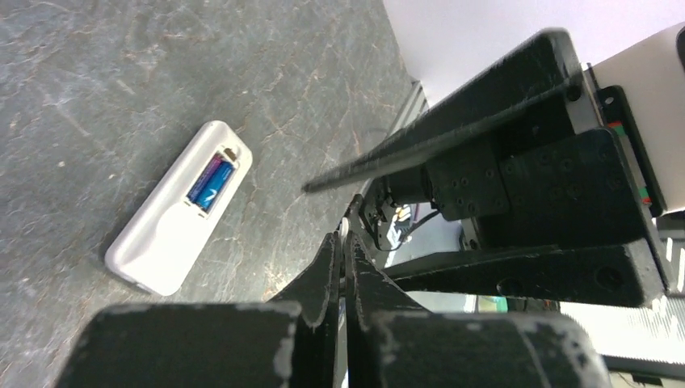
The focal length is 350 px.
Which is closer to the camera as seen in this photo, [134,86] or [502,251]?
[502,251]

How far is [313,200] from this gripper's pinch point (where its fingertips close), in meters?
0.245

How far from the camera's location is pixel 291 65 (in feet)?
1.248

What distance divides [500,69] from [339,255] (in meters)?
0.092

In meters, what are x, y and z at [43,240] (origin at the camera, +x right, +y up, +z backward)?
(-0.164, -0.025, -0.185)

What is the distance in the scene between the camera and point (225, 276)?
28.2 cm

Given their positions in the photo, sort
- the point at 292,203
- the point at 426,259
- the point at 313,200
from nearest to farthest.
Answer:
the point at 426,259 → the point at 292,203 → the point at 313,200

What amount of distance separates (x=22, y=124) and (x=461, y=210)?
0.237 m

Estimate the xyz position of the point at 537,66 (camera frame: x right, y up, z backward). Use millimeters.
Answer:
(67, 45, -122)

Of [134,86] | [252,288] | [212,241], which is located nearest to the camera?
[134,86]

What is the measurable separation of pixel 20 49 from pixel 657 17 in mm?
766

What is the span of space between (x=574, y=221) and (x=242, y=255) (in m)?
0.246

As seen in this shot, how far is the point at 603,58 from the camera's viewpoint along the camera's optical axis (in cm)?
59.3

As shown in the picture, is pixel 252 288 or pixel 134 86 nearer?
pixel 134 86

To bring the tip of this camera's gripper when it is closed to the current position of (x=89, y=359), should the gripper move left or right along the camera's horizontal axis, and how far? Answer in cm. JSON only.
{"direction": "left", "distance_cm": 2.1}

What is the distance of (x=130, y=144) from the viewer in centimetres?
22.9

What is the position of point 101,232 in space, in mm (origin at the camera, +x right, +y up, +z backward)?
(-149, -23, -209)

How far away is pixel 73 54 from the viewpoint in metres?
0.205

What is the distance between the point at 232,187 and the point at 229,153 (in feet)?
0.087

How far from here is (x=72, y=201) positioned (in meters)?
0.198

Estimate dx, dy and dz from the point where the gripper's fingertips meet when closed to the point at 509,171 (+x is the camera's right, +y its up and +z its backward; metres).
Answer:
(0.073, 0.029, -0.004)

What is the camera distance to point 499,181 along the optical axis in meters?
0.158

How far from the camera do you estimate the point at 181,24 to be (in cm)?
26.9

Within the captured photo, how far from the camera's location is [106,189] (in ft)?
0.700

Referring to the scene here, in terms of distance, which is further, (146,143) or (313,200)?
(313,200)

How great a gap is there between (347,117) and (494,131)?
33.1 cm

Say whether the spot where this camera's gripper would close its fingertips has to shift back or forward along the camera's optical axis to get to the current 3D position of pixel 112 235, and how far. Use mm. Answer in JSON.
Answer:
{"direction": "forward", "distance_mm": 65}
